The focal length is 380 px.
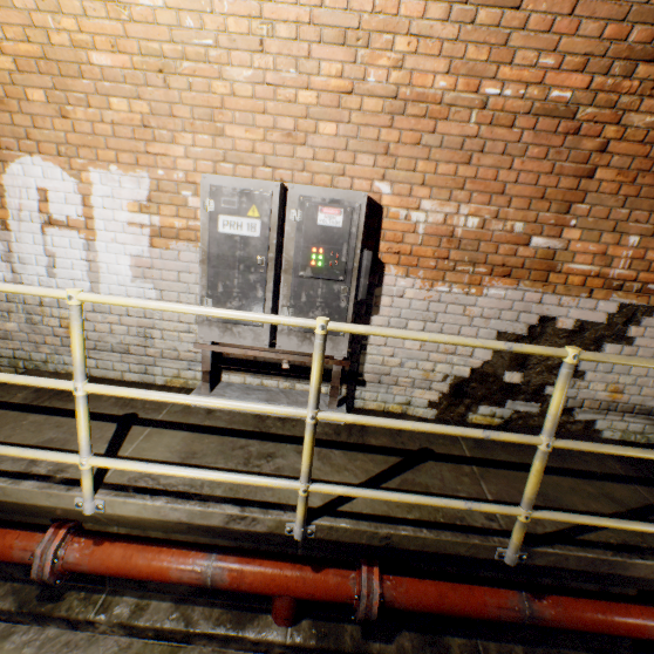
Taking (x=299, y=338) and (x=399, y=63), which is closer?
(x=399, y=63)

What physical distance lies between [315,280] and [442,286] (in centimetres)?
110

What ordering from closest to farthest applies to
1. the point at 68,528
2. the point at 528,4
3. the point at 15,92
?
the point at 528,4 < the point at 68,528 < the point at 15,92

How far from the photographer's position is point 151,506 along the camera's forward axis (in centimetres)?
229

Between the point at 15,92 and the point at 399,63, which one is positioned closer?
the point at 399,63

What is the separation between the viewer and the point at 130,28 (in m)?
2.43

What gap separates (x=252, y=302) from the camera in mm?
2982

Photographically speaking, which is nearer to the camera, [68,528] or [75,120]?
[68,528]

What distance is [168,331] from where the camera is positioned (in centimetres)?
344

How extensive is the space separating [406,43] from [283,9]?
80 centimetres

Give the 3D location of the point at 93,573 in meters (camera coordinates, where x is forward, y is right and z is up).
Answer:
(2.51, -1.50, -1.58)

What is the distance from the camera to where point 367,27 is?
2290mm

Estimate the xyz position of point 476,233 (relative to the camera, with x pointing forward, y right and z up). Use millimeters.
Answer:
(3000, 1217, 763)

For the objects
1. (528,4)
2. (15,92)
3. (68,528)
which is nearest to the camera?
(528,4)

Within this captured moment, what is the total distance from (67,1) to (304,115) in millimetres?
1638

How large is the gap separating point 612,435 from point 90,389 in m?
4.25

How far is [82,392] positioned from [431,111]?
9.31ft

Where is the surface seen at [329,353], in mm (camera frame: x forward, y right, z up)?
(3093, 26, -210)

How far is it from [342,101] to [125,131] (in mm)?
1677

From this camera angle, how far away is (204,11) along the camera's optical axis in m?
2.32

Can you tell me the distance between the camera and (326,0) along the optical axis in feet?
7.23

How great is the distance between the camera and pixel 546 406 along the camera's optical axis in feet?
11.4

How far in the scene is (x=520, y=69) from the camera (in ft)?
7.79
